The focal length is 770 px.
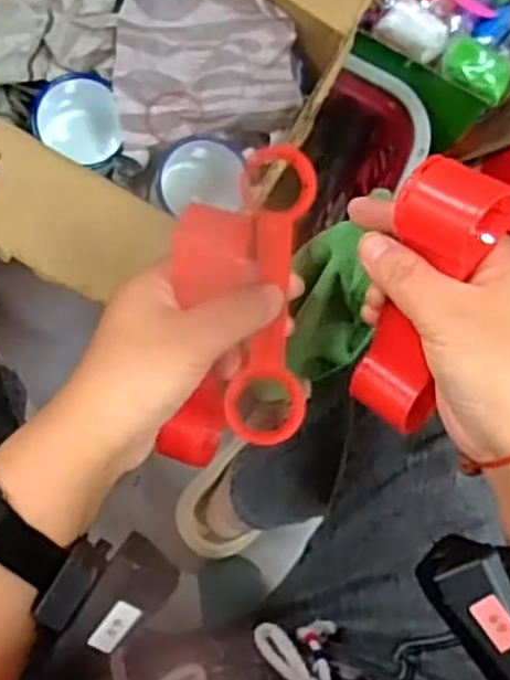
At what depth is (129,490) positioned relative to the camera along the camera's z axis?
920mm

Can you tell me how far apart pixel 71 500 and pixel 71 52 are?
397 millimetres

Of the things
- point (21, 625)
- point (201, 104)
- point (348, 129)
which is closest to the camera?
point (21, 625)

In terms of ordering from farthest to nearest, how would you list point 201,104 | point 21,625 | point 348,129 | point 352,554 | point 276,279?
point 348,129 → point 201,104 → point 352,554 → point 276,279 → point 21,625

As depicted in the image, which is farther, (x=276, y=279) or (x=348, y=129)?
(x=348, y=129)

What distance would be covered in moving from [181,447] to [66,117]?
37.6cm

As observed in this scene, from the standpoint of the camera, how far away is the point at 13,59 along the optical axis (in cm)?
57.6

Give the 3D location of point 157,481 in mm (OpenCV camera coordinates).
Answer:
(-116, 167, 904)

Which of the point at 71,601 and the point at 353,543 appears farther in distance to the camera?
the point at 353,543

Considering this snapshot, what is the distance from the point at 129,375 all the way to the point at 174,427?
5.8 cm

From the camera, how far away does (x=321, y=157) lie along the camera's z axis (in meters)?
0.807

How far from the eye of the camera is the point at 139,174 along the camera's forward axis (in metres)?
0.657

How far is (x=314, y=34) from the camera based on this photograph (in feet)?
1.960

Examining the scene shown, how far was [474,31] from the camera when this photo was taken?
73.9 cm

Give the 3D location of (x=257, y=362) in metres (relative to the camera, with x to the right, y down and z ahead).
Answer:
(0.001, 0.011, 0.380)

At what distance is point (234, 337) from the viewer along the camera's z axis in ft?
1.172

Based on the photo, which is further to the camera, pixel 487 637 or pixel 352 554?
pixel 352 554

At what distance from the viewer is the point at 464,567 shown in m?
0.340

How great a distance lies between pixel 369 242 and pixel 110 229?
236 millimetres

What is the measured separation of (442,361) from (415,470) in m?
0.170

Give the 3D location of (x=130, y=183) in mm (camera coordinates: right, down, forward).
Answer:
(-108, -135, 661)

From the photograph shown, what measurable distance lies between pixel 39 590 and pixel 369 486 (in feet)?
0.872

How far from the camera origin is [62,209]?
0.541 meters
